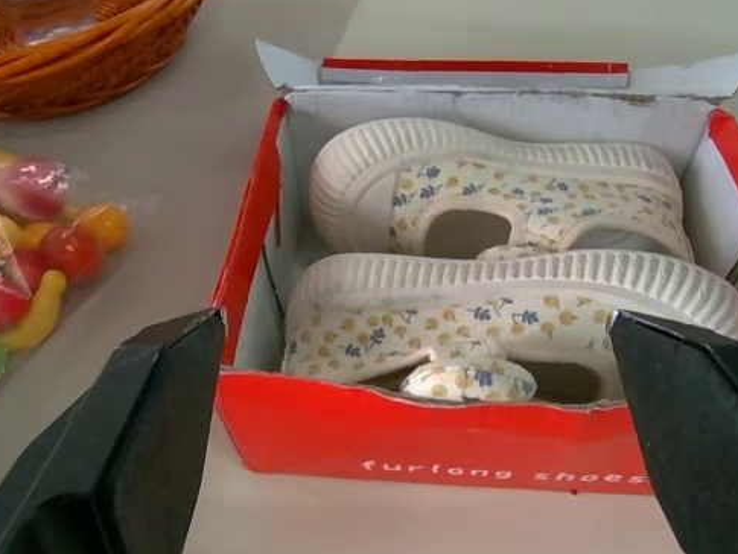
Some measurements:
range to the spot at pixel (498, 350): 0.204 meters
depth of the spot at pixel (280, 490): 0.232 meters
distance the spot at pixel (715, 181) to the spot at pixel (674, 163): 0.024 meters
point-to-point distance the spot at pixel (519, 321)–the spot at pixel (299, 521): 0.112 meters
distance between the spot at pixel (592, 289) and the spot at pixel (280, 490): 0.140 meters
distance camera to the spot at pixel (674, 163): 0.273 meters
